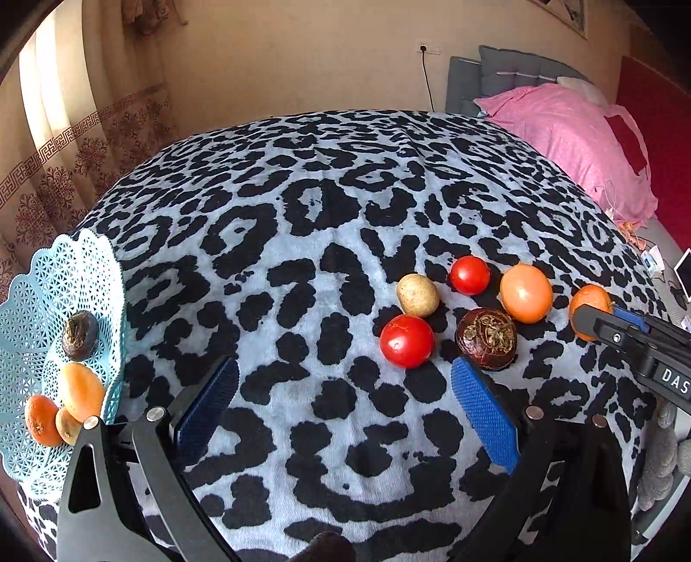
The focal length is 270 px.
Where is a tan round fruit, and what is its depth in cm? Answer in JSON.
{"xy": [418, 297], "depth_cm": 15.2}
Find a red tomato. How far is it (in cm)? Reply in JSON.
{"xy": [406, 340], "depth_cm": 13.3}
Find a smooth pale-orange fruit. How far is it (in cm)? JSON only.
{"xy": [524, 287], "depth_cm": 14.4}
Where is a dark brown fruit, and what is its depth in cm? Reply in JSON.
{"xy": [486, 334], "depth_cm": 13.5}
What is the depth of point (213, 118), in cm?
119.6
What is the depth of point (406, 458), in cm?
11.3
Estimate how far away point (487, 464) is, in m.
0.105
